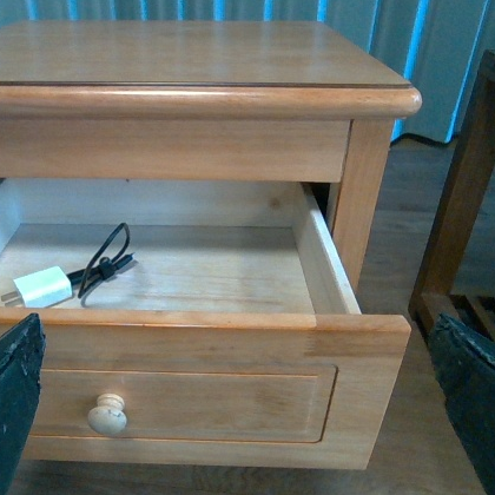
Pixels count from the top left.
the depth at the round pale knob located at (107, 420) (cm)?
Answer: It's about 29.7 cm away.
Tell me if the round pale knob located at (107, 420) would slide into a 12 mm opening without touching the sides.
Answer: no
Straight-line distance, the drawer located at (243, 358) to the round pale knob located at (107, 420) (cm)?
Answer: I'd say 9.5 cm.
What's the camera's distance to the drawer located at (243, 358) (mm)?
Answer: Close to 292 mm.
